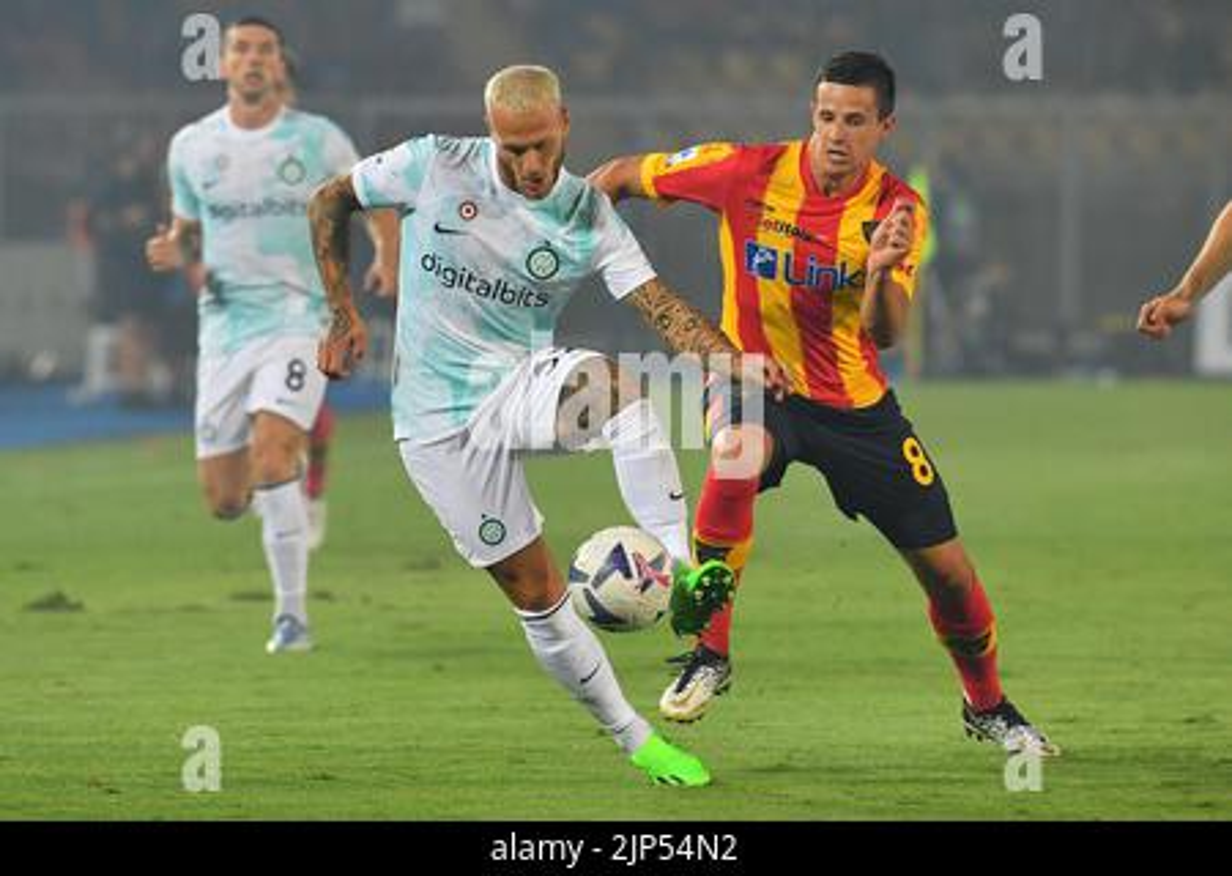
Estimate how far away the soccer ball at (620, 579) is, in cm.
1790.6
